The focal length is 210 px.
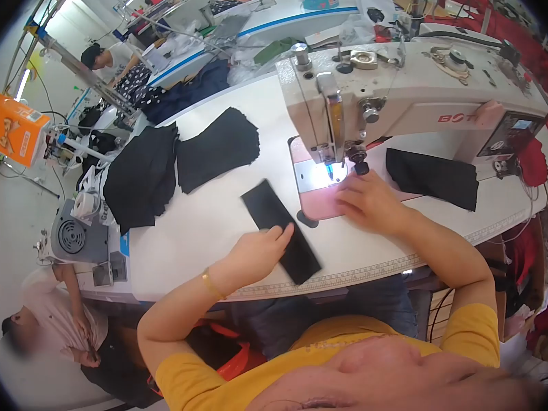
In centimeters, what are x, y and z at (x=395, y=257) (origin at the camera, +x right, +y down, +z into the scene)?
(20.2, 8.5, 30.0)

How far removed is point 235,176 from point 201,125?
0.687 feet

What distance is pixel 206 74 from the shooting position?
2.199 ft

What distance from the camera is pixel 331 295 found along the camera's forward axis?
22.35 inches

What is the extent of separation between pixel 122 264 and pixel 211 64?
79.7cm

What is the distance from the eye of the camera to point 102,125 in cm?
84.2

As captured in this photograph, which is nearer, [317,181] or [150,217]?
[317,181]

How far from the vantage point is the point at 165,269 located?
42.9 centimetres

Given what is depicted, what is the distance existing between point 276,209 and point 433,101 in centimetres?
30.7

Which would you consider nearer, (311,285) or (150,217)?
(311,285)

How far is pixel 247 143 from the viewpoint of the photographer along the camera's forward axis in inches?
17.75

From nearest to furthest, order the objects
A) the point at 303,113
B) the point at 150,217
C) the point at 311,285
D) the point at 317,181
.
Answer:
the point at 303,113 < the point at 311,285 < the point at 317,181 < the point at 150,217

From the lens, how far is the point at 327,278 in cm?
33.1

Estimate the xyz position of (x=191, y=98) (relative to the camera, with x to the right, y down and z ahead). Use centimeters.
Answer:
(-31.6, -41.0, 68.7)

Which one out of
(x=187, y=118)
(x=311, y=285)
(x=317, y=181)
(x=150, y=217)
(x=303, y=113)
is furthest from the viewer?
(x=187, y=118)

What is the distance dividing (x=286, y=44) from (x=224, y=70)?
0.826ft

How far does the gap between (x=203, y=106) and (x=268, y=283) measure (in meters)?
0.52

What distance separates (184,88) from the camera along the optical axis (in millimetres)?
707

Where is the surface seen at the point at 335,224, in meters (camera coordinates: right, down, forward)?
(0.104, 0.032, 0.347)

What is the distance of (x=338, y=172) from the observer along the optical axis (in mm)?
373

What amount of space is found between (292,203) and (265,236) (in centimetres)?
10.0

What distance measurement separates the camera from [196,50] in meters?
0.69

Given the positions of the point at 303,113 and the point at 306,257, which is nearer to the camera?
the point at 303,113
